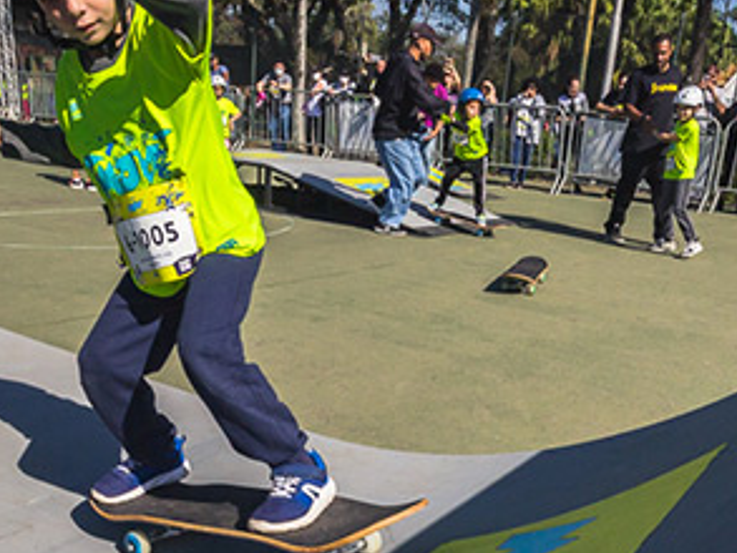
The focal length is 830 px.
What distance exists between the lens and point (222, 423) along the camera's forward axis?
234 centimetres

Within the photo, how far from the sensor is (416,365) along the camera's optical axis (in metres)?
4.69

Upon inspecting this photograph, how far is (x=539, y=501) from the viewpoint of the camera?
103 inches

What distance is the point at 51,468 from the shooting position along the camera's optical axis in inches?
118

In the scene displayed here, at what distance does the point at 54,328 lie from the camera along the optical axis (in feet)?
16.5

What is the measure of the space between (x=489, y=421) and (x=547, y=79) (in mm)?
35817

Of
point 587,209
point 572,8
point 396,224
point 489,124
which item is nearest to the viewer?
point 396,224

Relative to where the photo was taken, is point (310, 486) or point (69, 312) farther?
point (69, 312)

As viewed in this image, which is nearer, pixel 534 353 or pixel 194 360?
pixel 194 360

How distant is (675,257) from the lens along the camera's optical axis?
881cm

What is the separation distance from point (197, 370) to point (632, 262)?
22.7 ft

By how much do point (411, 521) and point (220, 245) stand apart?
113 centimetres

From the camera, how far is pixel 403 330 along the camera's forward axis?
17.7 ft

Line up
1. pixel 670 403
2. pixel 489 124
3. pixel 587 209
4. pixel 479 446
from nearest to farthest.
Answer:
pixel 479 446 → pixel 670 403 → pixel 587 209 → pixel 489 124

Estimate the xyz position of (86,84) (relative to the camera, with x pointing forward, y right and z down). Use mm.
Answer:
(2390, -758, -505)

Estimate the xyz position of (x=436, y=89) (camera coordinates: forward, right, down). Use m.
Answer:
(9.57, 0.77, -2.01)

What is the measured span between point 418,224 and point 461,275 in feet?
8.26

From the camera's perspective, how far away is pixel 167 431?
2649mm

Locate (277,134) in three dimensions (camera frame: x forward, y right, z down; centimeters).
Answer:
(2211, -227, -350)

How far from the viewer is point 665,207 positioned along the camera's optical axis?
8.97 m

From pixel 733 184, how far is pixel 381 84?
7.01 meters

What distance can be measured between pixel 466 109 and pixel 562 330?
481cm

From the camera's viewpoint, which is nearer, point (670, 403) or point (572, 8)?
point (670, 403)
